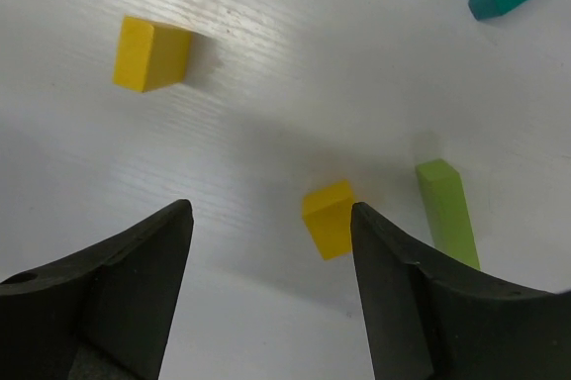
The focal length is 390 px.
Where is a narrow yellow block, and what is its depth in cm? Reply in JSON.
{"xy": [151, 58], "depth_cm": 14.0}
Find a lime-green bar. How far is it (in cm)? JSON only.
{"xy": [439, 180], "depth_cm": 16.8}
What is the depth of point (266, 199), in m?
0.201
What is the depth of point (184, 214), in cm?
14.0
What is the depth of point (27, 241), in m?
0.217
